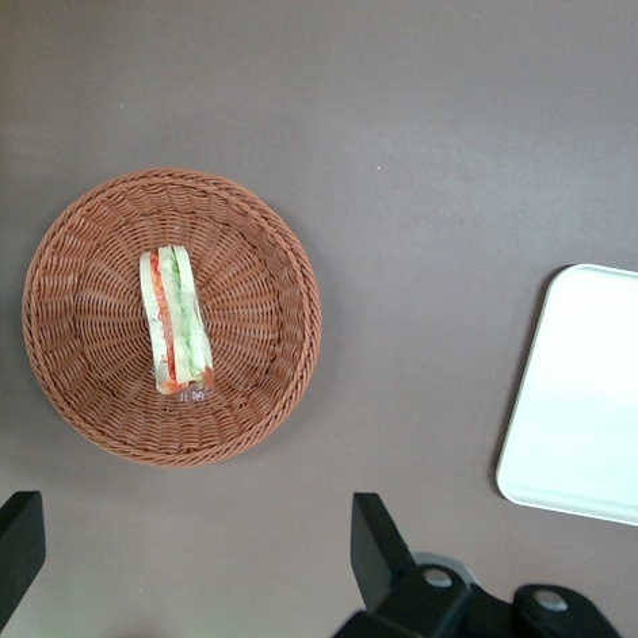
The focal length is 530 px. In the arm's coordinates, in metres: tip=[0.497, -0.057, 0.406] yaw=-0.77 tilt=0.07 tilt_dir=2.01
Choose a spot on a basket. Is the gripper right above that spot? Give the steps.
Basket: at (84, 321)
Spot straight below the gripper: (250, 329)
Error right in the picture ≈ -0.177 m
Error up in the picture ≈ 0.009 m
Picture right, in the arm's axes = (cos(yaw), sin(yaw)) = (cos(-0.77), sin(-0.77)) = (0.718, -0.696)
Picture up, in the arm's axes = (-sin(yaw), cos(yaw)) = (0.696, 0.718)
Move = error right × picture right + error up × picture up = -0.177 × (0.718, -0.696) + 0.009 × (0.696, 0.718) = (-0.121, 0.130) m
New position = tip + move = (0.497, -0.057) + (-0.121, 0.130) = (0.376, 0.073) m
Length of the move = √((-0.121)² + 0.130²) = 0.178 m
Lined up (within 0.02 m)? 0.178 ≥ 0.02, so no
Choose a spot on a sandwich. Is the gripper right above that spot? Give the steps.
Sandwich: at (178, 335)
Spot straight below the gripper: (250, 329)
Error right in the picture ≈ -0.064 m
Error up in the picture ≈ 0.004 m
Picture right, in the arm's axes = (cos(yaw), sin(yaw)) = (cos(-0.77), sin(-0.77)) = (0.718, -0.696)
Picture up, in the arm's axes = (-sin(yaw), cos(yaw)) = (0.696, 0.718)
Move = error right × picture right + error up × picture up = -0.064 × (0.718, -0.696) + 0.004 × (0.696, 0.718) = (-0.043, 0.047) m
New position = tip + move = (0.497, -0.057) + (-0.043, 0.047) = (0.454, -0.010) m
Length of the move = √((-0.043)² + 0.047²) = 0.064 m
Lined up (within 0.02 m)? 0.064 ≥ 0.02, so no
